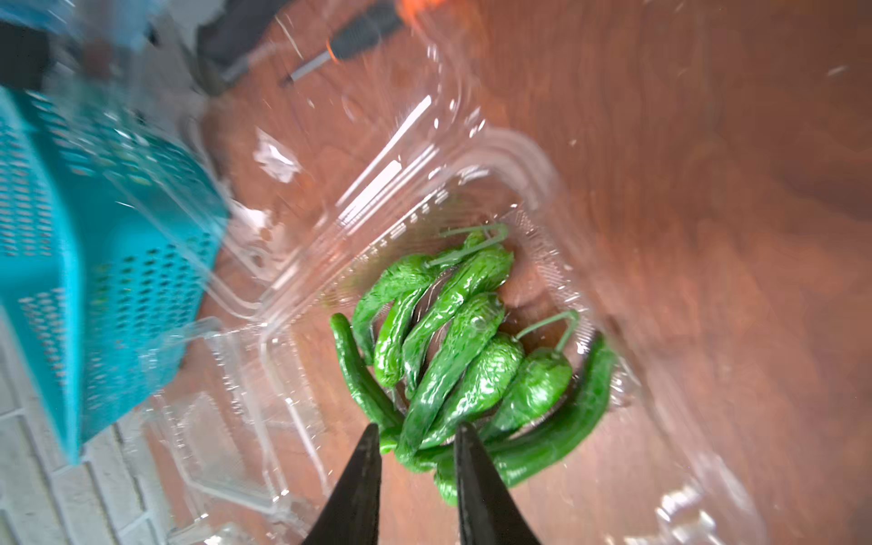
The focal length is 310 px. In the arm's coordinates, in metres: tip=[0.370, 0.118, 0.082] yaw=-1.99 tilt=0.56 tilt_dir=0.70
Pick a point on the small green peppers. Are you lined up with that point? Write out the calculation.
Small green peppers: pixel (453, 339)
Going straight down, the gripper lands at: (483, 367)
Gap right in the picture ≈ -0.014 m
Gap up in the picture ≈ 0.011 m
Picture right, in the arm's axes = (cos(yaw), sin(yaw)) = (cos(-1.99), sin(-1.99)) = (-0.407, -0.913)
Picture up, in the arm's axes = (-sin(yaw), cos(yaw)) = (0.913, -0.407)
Move = gap right * picture right + gap up * picture up = -0.014 * (-0.407, -0.913) + 0.011 * (0.913, -0.407) = (0.016, 0.008) m
Target = tip + move = (0.370, 0.118) + (0.016, 0.008) = (0.386, 0.126) m
Distance to move = sqrt(0.016^2 + 0.008^2) = 0.018 m
Lined up (within 0.02 m)? 0.018 < 0.02, so yes
